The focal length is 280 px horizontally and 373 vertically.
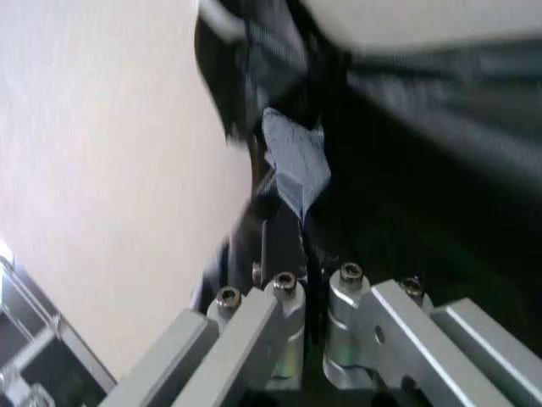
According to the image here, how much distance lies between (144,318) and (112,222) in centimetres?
12.3

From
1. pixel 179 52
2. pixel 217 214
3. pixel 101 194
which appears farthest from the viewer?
pixel 101 194

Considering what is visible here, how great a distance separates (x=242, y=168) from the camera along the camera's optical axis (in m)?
0.216

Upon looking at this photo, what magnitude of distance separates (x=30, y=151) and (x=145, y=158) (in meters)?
0.209

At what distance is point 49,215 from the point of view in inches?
15.92

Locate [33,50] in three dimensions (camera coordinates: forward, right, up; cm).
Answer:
(27.4, -23.1, 11.3)

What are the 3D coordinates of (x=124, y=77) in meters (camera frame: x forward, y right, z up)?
(0.235, -0.120, 0.080)

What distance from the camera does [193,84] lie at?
0.680 ft

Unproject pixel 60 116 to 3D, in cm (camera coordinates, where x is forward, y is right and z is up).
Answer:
(29.7, -22.2, 6.9)

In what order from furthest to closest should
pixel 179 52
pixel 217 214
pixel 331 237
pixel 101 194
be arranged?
pixel 101 194 > pixel 217 214 > pixel 179 52 > pixel 331 237

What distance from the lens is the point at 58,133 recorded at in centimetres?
31.1

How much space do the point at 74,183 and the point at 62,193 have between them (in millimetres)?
41

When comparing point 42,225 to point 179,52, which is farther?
point 42,225

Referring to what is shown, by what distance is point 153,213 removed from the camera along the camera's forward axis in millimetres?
290

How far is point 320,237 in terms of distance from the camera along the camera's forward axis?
11.2cm

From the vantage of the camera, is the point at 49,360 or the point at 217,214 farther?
the point at 49,360

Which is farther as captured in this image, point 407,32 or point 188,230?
point 188,230

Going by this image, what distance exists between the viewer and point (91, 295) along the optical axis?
450mm

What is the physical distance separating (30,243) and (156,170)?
1.253ft

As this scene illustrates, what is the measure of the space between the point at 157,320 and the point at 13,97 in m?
0.264

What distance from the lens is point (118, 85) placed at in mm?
242

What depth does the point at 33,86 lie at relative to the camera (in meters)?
0.296

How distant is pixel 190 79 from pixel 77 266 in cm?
35.8
